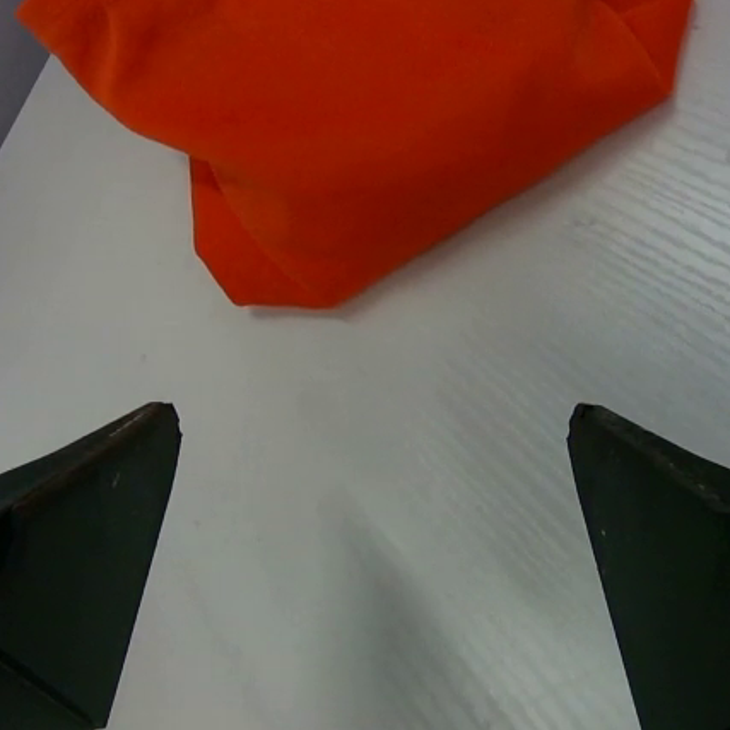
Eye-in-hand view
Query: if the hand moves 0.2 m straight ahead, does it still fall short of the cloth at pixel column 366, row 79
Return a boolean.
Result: False
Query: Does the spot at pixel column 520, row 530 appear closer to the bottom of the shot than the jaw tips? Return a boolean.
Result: True
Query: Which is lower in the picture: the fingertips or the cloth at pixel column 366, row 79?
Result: The fingertips
